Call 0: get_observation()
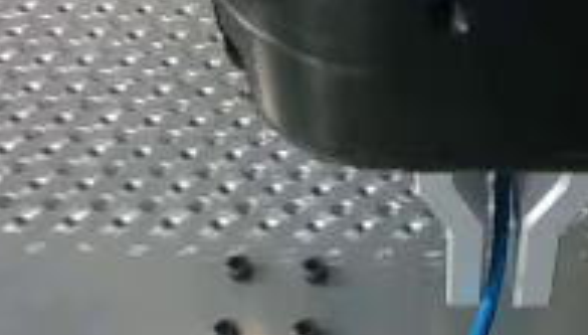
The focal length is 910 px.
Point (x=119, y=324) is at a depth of 35.8 centimeters.
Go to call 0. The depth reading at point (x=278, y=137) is 42.1 centimeters.
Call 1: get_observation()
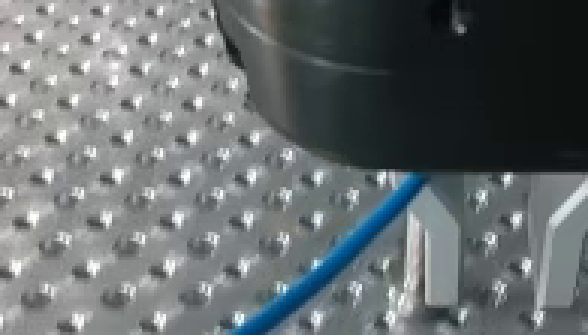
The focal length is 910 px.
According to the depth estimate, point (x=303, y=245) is 26.3 centimeters from the camera.
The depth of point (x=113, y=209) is 27.9 centimeters.
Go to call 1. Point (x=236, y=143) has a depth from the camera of 30.3 centimeters.
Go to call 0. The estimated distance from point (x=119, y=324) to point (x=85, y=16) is 19.4 centimeters.
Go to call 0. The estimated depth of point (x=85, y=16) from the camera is 49.3 centimeters.
